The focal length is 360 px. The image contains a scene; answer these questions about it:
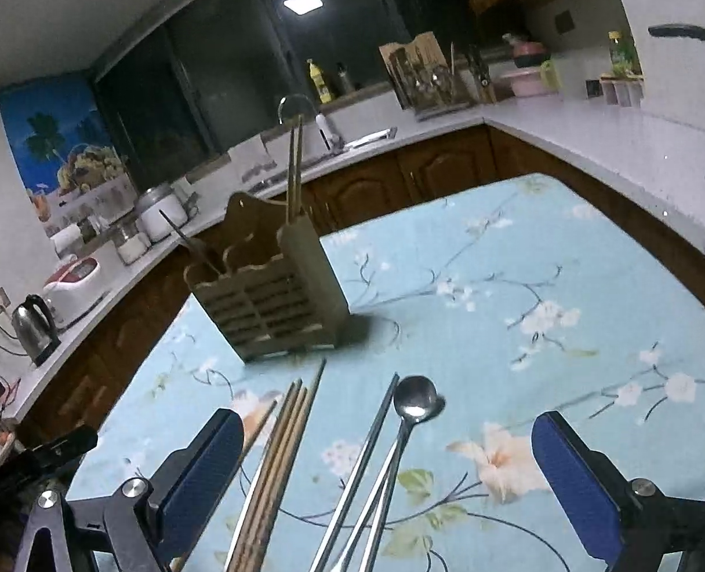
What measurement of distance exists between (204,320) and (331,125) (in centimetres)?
141.6

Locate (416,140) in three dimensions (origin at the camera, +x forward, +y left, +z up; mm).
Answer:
(1228, -226, 539)

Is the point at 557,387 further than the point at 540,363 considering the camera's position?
No

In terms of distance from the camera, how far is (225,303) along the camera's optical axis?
38.2cm

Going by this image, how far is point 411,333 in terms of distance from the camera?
13.56 inches

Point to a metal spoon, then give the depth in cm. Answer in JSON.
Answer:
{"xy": [414, 406], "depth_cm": 25.0}

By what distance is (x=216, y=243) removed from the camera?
41.7cm

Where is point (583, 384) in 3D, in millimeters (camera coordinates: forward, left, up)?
(207, -163, -68)

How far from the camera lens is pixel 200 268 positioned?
40.0 cm

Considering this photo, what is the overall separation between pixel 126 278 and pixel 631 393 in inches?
66.47

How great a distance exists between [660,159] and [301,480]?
582 millimetres

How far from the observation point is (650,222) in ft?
0.986

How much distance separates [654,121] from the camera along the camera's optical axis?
49.0cm

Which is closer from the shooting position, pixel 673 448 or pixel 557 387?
pixel 673 448

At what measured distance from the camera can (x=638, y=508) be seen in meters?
0.047

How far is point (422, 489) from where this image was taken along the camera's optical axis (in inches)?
7.88

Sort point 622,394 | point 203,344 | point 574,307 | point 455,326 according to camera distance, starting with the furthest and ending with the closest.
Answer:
point 203,344 → point 455,326 → point 574,307 → point 622,394

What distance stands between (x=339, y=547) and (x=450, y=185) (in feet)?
4.274
